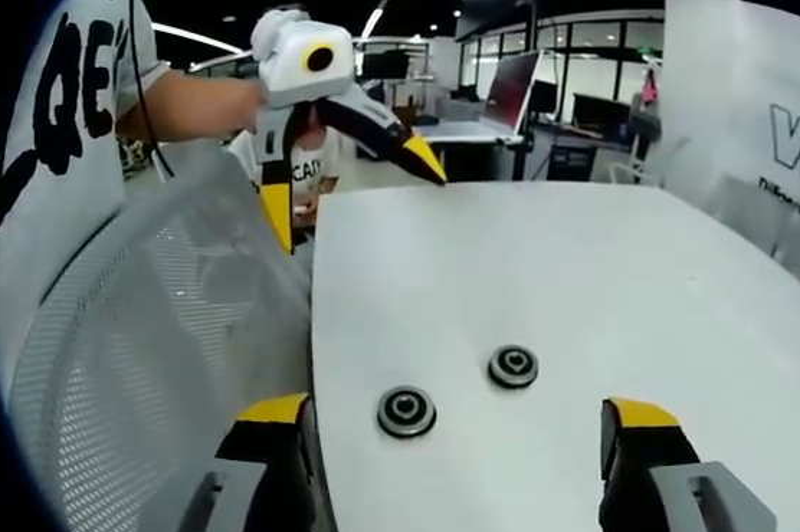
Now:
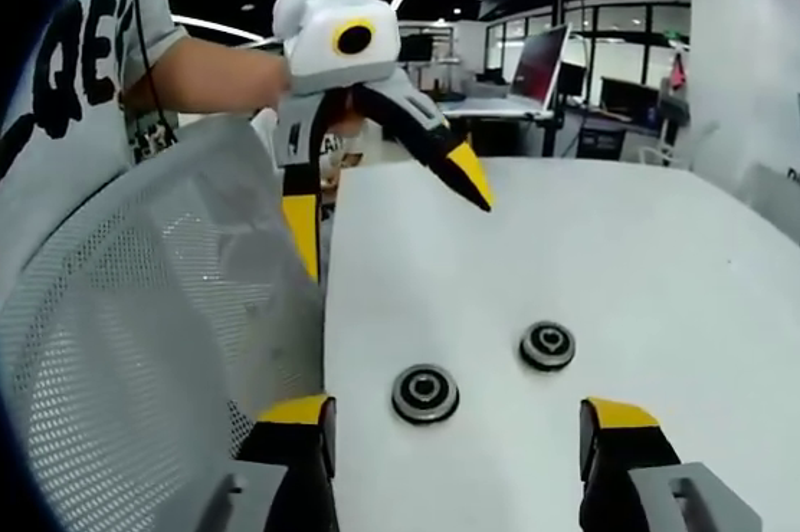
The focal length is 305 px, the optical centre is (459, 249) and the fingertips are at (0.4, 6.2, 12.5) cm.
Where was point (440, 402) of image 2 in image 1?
[419, 419]
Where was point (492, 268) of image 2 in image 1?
[464, 291]
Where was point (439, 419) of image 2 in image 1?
[420, 433]
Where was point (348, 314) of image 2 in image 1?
[333, 337]
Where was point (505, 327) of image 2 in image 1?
[476, 346]
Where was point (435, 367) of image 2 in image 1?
[414, 388]
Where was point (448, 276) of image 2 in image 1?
[421, 297]
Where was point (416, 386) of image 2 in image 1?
[398, 405]
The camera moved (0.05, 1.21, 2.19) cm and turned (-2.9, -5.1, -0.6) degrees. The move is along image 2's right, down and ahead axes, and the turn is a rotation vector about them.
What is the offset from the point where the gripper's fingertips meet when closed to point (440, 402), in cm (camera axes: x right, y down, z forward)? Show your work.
Match in image 1: (419, 419)
Lens distortion: too large to triangulate
Depth ≈ 17.2 cm
Right of the camera ≈ -1.2 cm
Down from the camera ≈ 9.5 cm
Offset = (right, down, depth) - fingertips = (-1.2, 9.5, 17.2) - (0.4, 6.2, 12.5) = (-1.6, 3.3, 4.7) cm
Would closing now pinch that exact spot? no
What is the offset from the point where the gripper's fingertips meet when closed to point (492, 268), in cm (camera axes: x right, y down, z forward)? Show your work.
Match in image 1: (464, 291)
Lens distortion: small
Without the rotation = (464, 291) rotated by (2.9, 5.1, 0.6) degrees = (491, 276)
Shift in y = 276 - 268 = 8 px, too small to triangulate
Depth ≈ 31.1 cm
Right of the camera = (x - centre x) × depth / focal length = (492 - 459) × 31.1 / 305 = 3.4 cm
Down from the camera = (y - centre y) × depth / focal length = (268 - 249) × 31.1 / 305 = 1.9 cm
Offset = (right, down, depth) - fingertips = (3.4, 1.9, 31.1) - (0.4, 6.2, 12.5) = (3.0, -4.3, 18.6) cm
Would closing now pinch that exact spot? no
